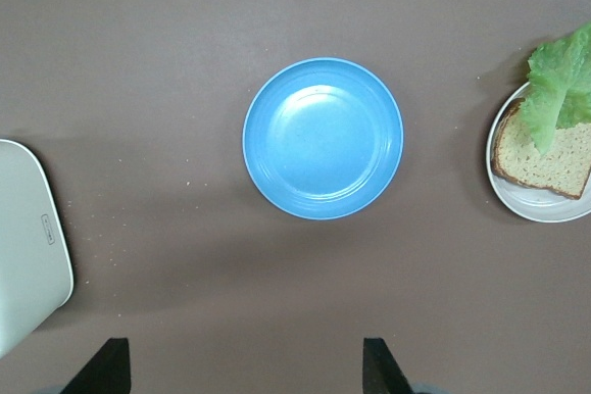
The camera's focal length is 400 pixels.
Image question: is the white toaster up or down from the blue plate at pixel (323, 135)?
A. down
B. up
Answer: A. down
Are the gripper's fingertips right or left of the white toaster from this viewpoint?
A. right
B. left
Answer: A. right
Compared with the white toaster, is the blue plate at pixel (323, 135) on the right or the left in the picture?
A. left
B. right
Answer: B. right
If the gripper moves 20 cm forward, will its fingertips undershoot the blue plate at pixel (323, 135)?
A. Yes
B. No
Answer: A. Yes
